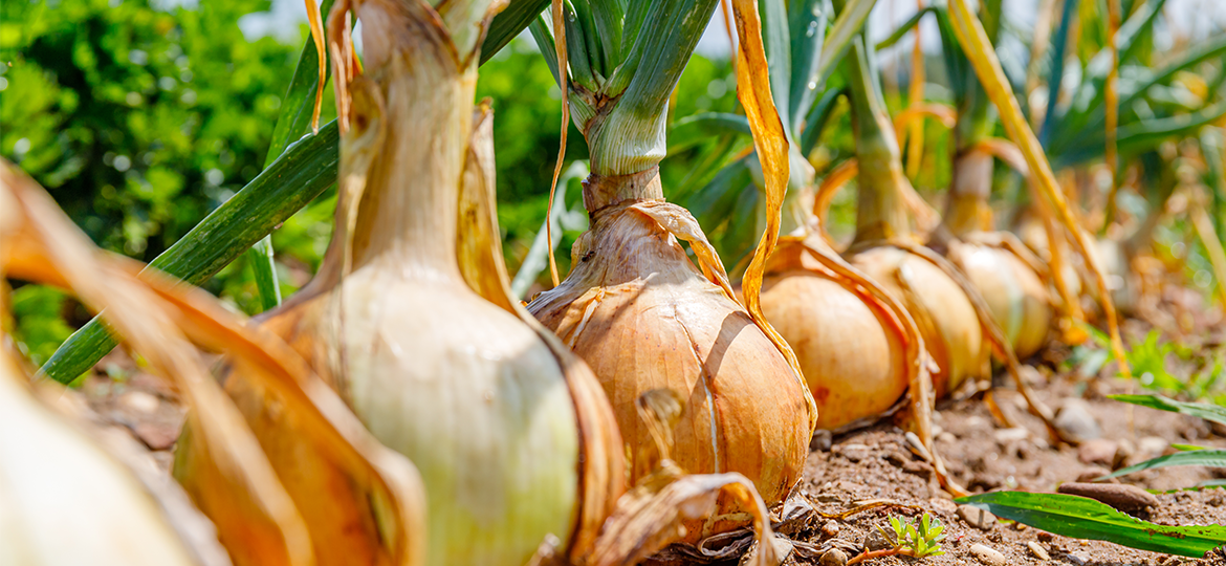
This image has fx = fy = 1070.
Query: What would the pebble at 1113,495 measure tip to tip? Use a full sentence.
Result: End to end, the pebble at 1113,495 spans about 4 centimetres.
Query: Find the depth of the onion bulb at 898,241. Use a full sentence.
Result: The onion bulb at 898,241 appears at a camera distance of 57 centimetres.
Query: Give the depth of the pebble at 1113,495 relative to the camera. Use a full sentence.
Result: From the viewpoint of this photo, the pebble at 1113,495 is 40 centimetres away.
